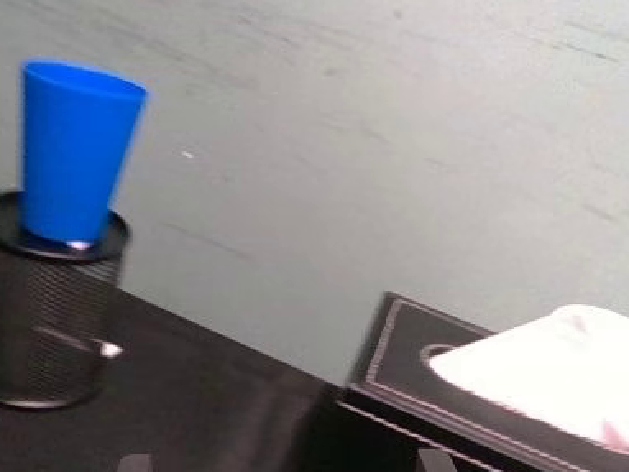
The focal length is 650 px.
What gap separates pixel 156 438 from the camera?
35.4 cm

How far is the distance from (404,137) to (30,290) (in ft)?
1.46

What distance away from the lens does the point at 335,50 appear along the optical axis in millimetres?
666

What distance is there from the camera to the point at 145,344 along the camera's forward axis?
17.11 inches

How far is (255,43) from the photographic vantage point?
2.254 ft

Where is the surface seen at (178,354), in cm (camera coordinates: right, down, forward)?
(-9.4, 8.2, 43.7)

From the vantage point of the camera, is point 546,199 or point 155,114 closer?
point 546,199

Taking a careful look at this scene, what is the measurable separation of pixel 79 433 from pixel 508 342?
0.23 meters

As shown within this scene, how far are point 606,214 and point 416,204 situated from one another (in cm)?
17.4

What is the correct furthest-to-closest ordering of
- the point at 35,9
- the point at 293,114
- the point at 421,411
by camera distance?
the point at 35,9 → the point at 293,114 → the point at 421,411

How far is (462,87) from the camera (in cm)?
64.4

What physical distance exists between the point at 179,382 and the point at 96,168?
164 millimetres

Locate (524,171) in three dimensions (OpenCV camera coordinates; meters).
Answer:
(0.199, -0.060, 0.648)

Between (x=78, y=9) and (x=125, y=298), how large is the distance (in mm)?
417

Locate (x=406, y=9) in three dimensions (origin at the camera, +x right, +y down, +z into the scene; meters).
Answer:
(0.086, -0.215, 0.639)

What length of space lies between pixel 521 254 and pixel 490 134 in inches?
4.86

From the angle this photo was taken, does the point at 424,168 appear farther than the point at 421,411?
Yes

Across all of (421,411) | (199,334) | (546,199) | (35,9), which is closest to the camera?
(421,411)

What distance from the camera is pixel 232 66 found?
27.55 inches

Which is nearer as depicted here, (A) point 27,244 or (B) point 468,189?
(A) point 27,244

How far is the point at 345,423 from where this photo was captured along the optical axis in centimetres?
29.7

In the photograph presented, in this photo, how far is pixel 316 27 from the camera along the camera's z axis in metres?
0.67

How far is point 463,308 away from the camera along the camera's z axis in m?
0.70
